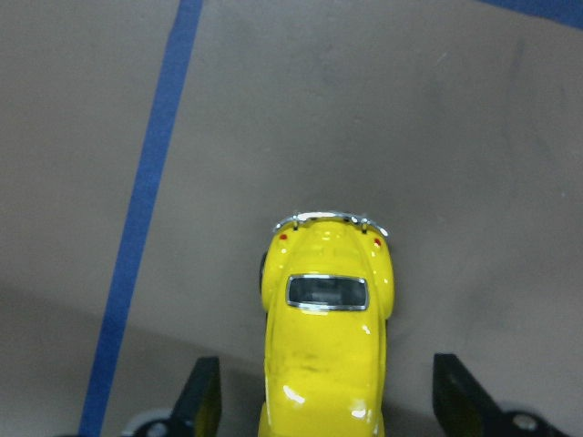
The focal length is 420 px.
[request] depth from camera for the point at <202, 169>
A) 27.7 cm
B) 16.8 cm
[reply] B)
[request] depth from camera for the point at <159, 167>
A) 9.6 cm
B) 16.9 cm
[reply] B)
[request] depth from camera for the point at <528, 195>
A) 8.8 cm
B) 28.0 cm
C) 5.0 cm
D) 15.7 cm
[reply] D)
[request] depth from camera for the point at <360, 153>
A) 16.2 cm
B) 25.6 cm
[reply] A)
